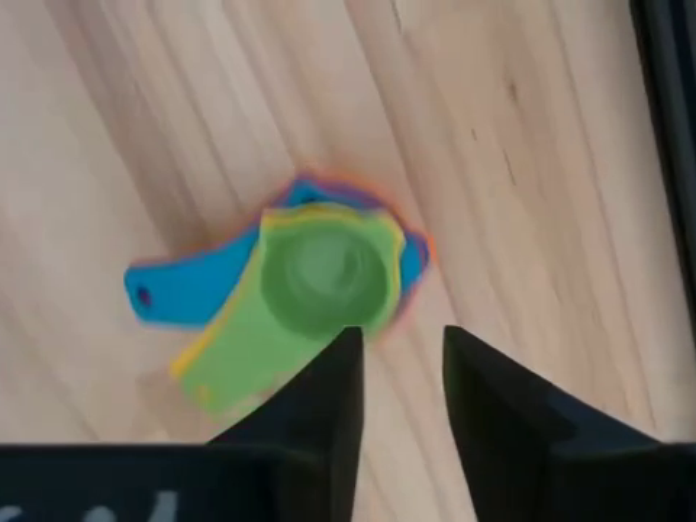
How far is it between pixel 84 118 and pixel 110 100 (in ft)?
0.06

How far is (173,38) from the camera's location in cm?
24.4

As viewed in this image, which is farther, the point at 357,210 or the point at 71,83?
the point at 71,83

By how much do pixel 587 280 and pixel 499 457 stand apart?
229 mm

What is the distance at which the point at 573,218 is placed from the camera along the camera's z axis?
0.853ft

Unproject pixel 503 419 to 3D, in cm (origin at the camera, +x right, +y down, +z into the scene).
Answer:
(2.4, 2.4, 7.1)

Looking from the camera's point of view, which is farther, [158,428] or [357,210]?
[158,428]

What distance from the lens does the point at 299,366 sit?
0.716 feet

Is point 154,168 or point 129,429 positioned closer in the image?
point 154,168

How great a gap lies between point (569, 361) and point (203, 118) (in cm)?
25.6

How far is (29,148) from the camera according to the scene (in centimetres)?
26.5

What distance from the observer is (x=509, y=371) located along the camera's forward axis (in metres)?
0.08

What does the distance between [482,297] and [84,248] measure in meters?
0.23

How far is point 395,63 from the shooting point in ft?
0.79

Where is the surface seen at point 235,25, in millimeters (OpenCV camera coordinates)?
(-57, -119, 240)

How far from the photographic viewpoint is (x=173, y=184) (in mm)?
267

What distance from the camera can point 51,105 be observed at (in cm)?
25.7

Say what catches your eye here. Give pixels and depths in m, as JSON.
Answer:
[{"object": "green cup", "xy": [325, 276], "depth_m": 0.208}]
